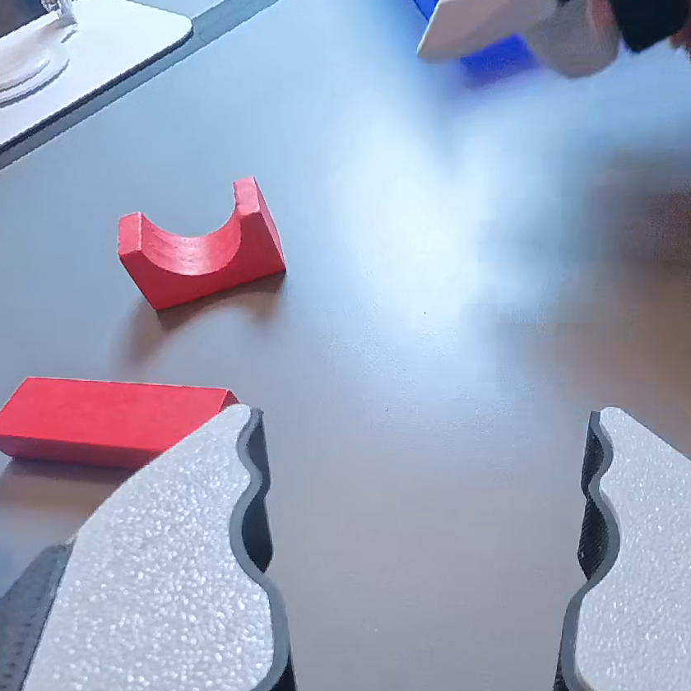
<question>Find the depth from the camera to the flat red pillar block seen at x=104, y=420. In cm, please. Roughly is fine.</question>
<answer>About 25 centimeters from the camera.</answer>
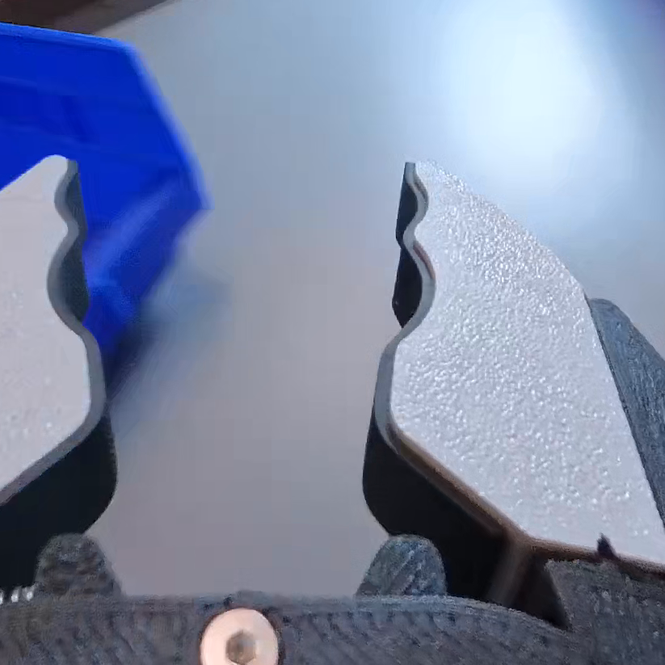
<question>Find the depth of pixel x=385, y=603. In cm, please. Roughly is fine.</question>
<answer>About 6 centimeters from the camera.</answer>
